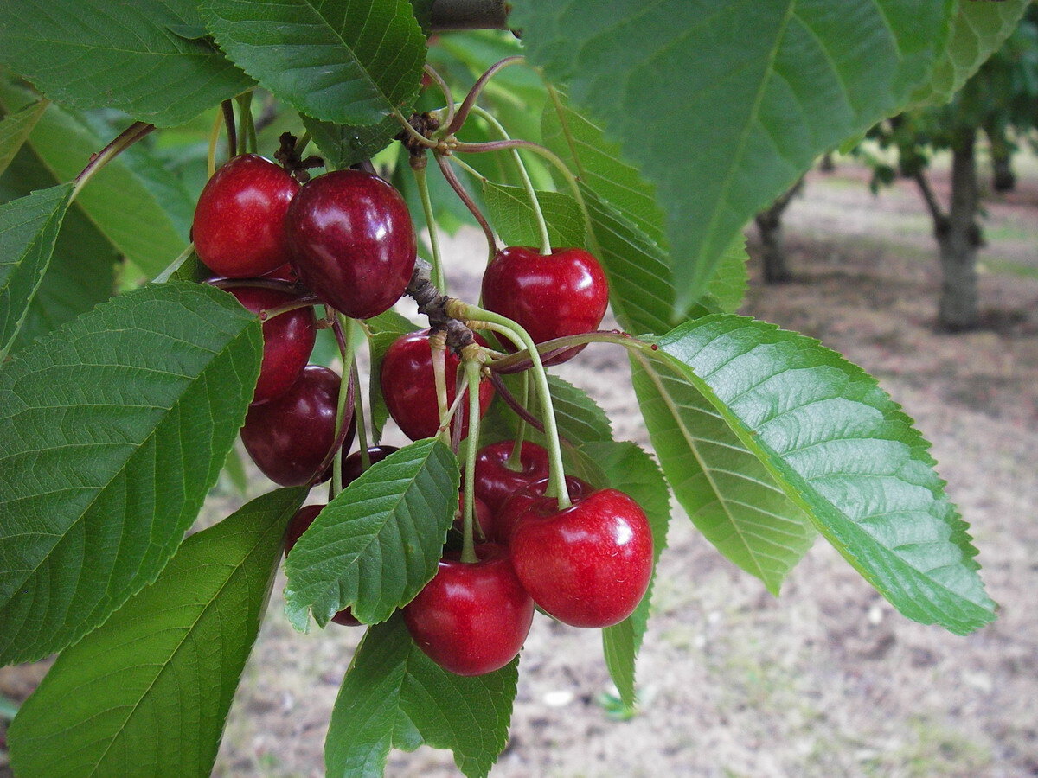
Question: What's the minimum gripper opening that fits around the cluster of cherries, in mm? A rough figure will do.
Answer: Best guess: 73mm.

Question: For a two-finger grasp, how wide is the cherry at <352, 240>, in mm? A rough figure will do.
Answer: About 26mm across.

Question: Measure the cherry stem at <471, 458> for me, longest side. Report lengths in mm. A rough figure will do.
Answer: Looks like 37mm.

